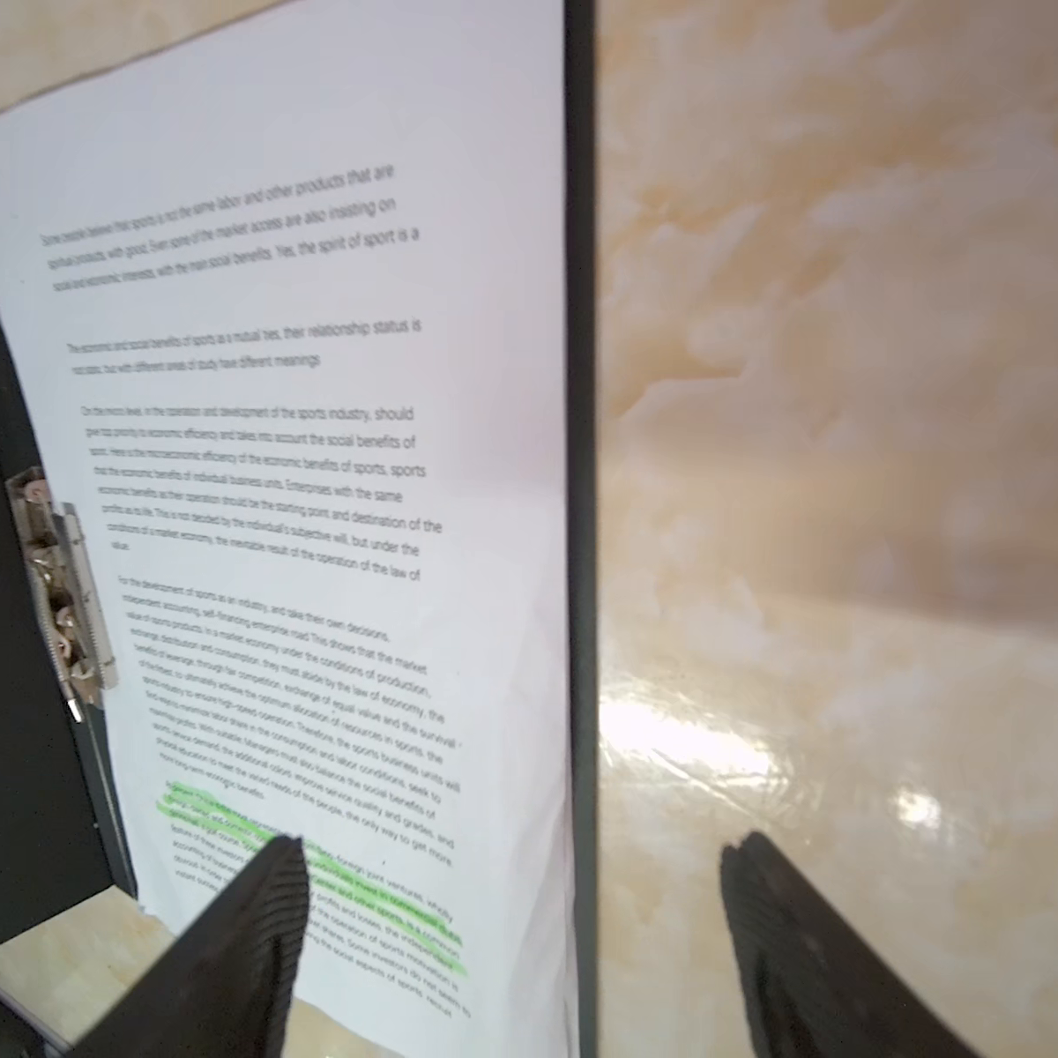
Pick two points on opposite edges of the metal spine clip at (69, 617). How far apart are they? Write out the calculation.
True size ≈ 9.8 cm
Endpoints: (32, 468), (92, 707)
Size in pixels = √((92 − 32)² + (707 − 468)²) = 246 px
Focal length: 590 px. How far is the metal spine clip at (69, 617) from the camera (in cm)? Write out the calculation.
Depth = focal length × true size ÷ size in pixels = 590 × 9.8 ÷ 246 = 23.5 cm
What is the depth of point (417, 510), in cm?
16.1
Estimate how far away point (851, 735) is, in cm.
12.8
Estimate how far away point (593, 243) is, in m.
0.124
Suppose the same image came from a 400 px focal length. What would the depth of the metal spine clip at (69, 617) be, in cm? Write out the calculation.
Depth = focal length × true size ÷ size in pixels = 400 × 9.8 ÷ 246 = 15.9 cm
